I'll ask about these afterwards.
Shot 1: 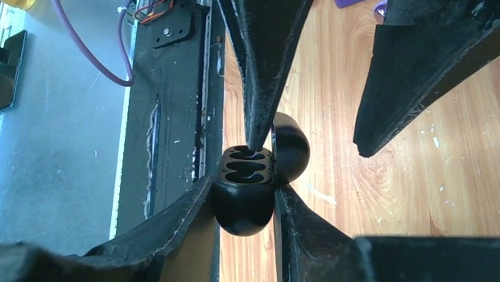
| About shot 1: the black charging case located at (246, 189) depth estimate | 121 mm. |
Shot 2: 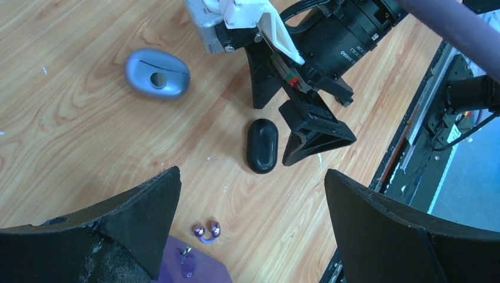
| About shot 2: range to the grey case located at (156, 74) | 247 mm. |
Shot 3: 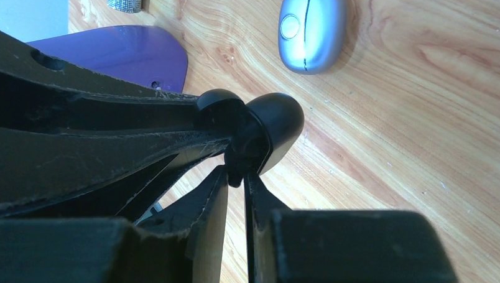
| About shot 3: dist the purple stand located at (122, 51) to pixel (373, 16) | 228 mm. |
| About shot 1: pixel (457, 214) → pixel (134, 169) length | 356 mm. |
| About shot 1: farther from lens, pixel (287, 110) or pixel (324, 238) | Pixel (287, 110). |
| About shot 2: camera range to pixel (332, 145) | 251 mm. |
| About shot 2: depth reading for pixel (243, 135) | 315 mm. |
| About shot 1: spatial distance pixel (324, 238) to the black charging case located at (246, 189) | 45 mm. |
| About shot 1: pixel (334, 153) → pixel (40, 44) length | 613 mm. |
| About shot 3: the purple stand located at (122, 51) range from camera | 264 mm. |
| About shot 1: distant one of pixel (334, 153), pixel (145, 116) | Pixel (145, 116). |
